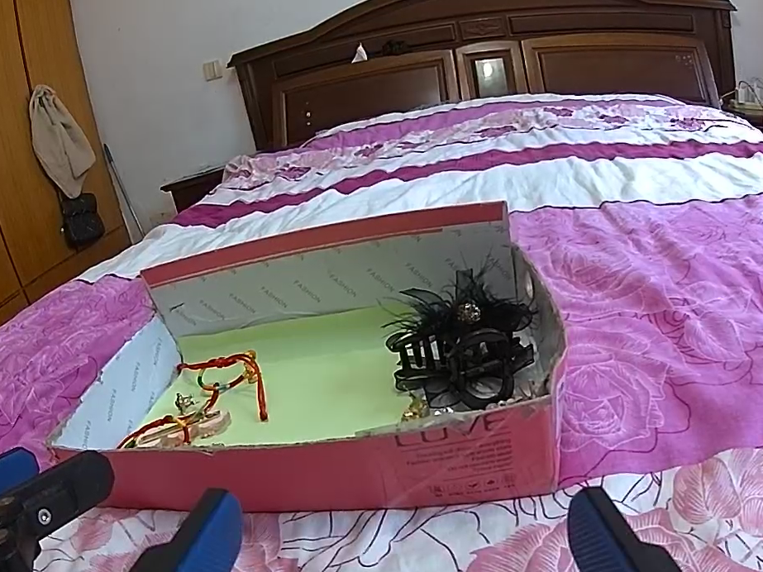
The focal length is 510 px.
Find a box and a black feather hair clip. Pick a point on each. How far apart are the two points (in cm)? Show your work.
Box: pixel (499, 452), depth ≈ 19.5 cm
Black feather hair clip: pixel (458, 344), depth ≈ 26.3 cm
Difference across the image ≈ 4.6 cm
Depth difference = 26.3 - 19.5 = 6.8 cm
Total distance = √(difference across the image² + depth difference²) = √(4.6² + 6.8²) = 8.2 cm
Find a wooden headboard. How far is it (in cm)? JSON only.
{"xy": [490, 30], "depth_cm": 159.0}
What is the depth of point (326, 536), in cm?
21.1
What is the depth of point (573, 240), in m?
0.421
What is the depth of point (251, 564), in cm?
20.3
